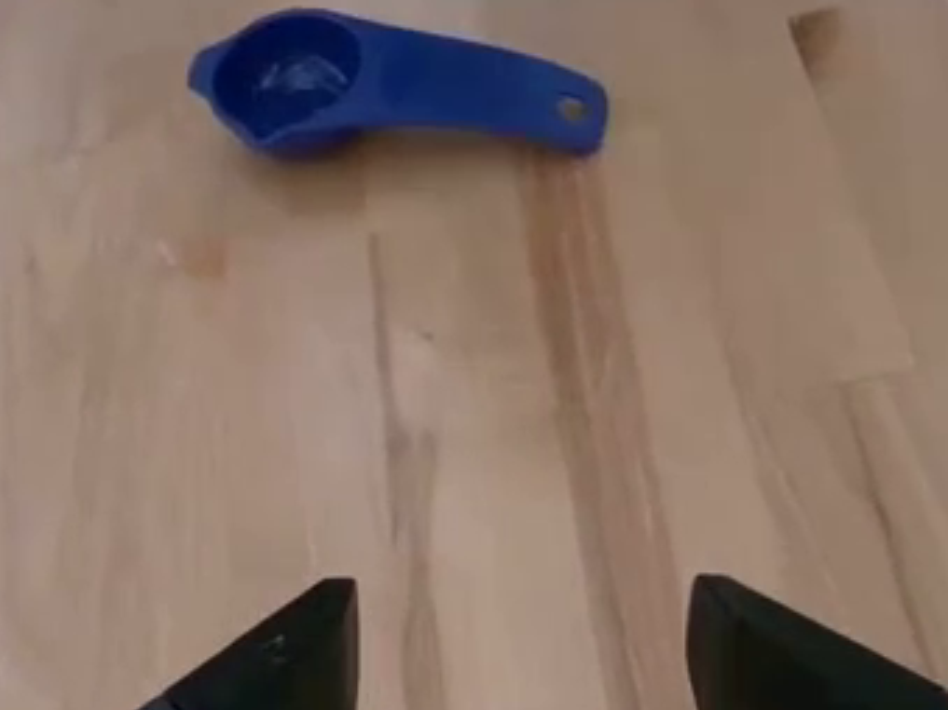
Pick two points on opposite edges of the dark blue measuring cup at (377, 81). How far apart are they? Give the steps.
Real span ≈ 12.8 cm
Opposite edges: (191, 81), (597, 81)
Span in the image = 597 − 191 = 406 px
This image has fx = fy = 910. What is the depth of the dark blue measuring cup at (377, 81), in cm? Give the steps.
Depth = focal length × real span ÷ span in the image = 910 × 12.8 ÷ 406 = 28.7 cm
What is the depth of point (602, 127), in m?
0.276
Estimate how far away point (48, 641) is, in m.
0.241
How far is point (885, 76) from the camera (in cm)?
26.6
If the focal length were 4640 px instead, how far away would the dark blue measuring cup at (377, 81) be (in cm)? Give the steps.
Depth = focal length × real span ÷ span in the image = 4640 × 12.8 ÷ 406 = 146.3 cm
